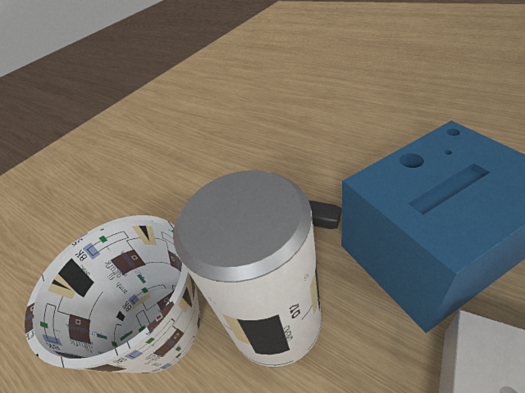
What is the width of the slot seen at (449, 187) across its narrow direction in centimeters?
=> 1.1
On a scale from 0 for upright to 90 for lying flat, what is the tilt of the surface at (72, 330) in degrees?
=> 13
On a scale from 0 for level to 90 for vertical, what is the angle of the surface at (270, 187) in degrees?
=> 0
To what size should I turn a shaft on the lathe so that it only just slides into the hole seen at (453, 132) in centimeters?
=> 0.9
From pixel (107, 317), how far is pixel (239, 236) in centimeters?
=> 16.1
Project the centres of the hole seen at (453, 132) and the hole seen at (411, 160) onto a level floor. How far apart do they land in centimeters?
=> 4.4
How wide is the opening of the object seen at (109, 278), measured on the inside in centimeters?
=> 9.0
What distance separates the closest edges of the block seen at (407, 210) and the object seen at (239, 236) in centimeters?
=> 4.6
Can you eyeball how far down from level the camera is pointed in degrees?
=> 45
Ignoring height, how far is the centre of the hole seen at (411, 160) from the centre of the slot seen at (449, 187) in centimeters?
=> 3.2
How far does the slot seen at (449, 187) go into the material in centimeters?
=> 0.6
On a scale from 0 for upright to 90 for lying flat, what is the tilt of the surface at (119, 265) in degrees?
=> 13
